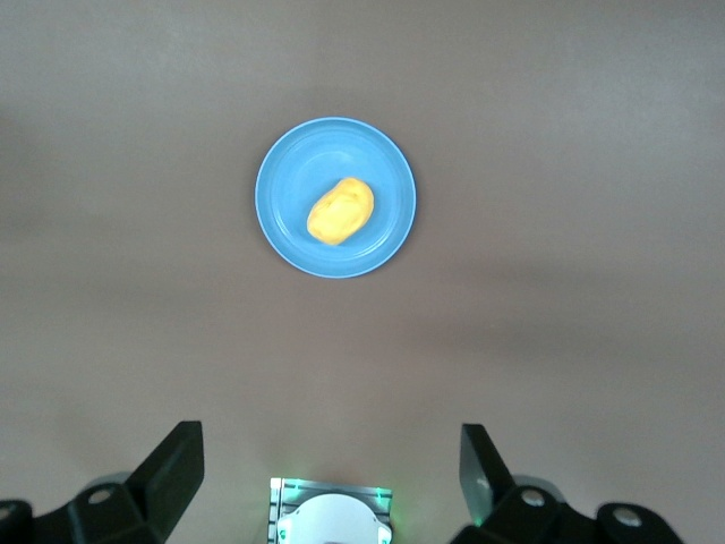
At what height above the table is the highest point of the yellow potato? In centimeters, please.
5.2 centimetres
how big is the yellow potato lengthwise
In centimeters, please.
8.8 centimetres
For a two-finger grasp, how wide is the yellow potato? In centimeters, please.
5.8 centimetres
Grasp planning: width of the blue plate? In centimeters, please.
19.9 centimetres
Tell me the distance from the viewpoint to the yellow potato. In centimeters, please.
51.8 centimetres
